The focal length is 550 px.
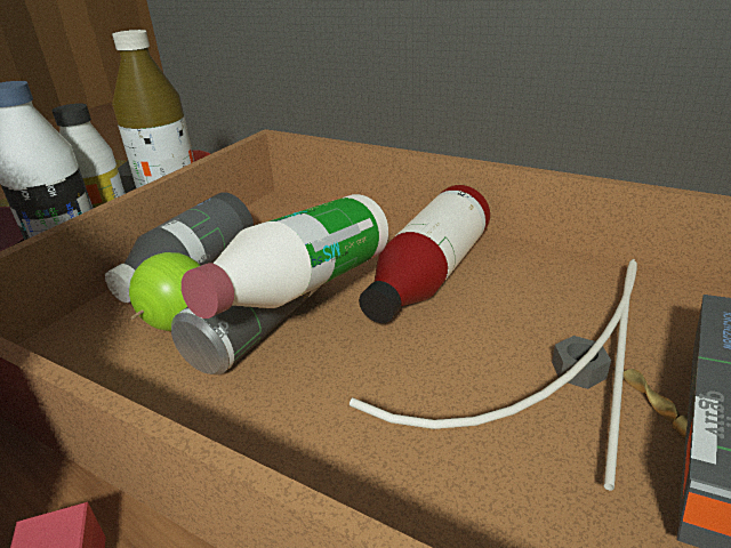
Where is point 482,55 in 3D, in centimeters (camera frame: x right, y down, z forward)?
(15.5, -29.0, 72.3)

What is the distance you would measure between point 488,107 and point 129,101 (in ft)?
1.526

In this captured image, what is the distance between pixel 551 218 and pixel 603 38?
0.293m

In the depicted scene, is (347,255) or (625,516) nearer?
(625,516)

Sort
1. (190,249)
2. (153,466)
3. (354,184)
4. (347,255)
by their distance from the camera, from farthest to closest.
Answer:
(354,184) > (190,249) > (347,255) > (153,466)

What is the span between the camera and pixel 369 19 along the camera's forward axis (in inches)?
29.85

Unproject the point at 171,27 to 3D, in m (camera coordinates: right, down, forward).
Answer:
(-0.316, -0.402, 0.891)

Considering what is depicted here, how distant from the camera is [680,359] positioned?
1.277 ft

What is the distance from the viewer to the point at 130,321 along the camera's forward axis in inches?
18.06

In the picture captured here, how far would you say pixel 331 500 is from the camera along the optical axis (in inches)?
8.80

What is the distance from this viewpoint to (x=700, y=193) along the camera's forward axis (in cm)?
45.2

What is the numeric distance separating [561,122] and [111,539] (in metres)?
0.682

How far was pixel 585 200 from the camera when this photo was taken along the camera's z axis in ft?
1.622

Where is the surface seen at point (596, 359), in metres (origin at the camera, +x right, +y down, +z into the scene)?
(0.156, 0.057, 0.368)

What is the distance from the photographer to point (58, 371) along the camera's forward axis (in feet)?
0.981

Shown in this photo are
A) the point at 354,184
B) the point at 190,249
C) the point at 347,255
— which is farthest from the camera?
the point at 354,184

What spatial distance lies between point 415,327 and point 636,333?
0.168 meters

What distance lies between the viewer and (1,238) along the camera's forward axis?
570 mm

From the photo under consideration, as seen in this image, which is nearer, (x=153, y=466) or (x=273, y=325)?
(x=153, y=466)

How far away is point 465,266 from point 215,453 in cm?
31.9

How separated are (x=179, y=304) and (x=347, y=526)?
0.820 feet

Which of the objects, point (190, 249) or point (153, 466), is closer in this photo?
point (153, 466)

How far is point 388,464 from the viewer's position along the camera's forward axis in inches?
12.77
